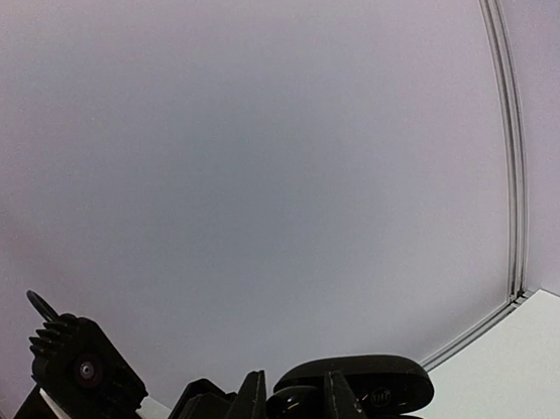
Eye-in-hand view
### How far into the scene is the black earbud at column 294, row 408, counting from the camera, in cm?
9 cm

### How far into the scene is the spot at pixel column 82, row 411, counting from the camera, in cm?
10 cm

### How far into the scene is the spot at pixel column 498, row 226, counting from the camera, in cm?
60 cm

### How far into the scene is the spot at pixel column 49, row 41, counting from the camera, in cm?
31 cm

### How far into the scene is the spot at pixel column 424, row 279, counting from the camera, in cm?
55 cm

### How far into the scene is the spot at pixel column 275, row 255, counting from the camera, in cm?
46 cm

